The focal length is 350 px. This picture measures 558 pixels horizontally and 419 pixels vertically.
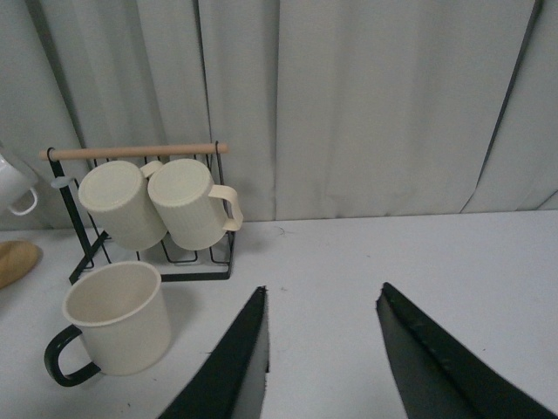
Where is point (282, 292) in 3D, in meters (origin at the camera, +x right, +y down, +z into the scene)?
(0.004, 0.107, 0.470)

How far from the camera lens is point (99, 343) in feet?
1.072

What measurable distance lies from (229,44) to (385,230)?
378mm

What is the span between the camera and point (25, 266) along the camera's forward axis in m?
0.514

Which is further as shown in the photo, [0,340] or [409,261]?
[409,261]

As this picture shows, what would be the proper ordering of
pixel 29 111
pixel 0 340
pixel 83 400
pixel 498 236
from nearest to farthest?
pixel 83 400 → pixel 0 340 → pixel 29 111 → pixel 498 236

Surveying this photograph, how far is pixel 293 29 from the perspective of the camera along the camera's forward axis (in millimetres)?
432

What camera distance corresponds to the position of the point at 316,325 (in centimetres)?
42.1

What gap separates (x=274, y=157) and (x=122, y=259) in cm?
28.2

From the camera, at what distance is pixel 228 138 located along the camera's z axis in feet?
1.689

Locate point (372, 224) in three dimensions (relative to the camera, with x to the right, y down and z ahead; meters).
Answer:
(0.164, 0.019, 0.610)

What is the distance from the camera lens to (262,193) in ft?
1.907

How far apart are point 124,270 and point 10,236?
14.82 inches

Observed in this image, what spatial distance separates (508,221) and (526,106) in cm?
20.7

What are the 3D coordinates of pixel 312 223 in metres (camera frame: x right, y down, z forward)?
(0.059, 0.018, 0.615)

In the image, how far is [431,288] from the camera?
47.2 cm

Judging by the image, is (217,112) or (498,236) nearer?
(217,112)

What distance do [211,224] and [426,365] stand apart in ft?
1.263

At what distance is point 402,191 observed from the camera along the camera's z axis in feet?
1.948

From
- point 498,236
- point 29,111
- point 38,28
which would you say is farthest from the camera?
point 498,236

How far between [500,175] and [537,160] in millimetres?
57

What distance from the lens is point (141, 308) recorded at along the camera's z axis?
33.3 centimetres

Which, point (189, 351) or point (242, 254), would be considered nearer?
point (189, 351)
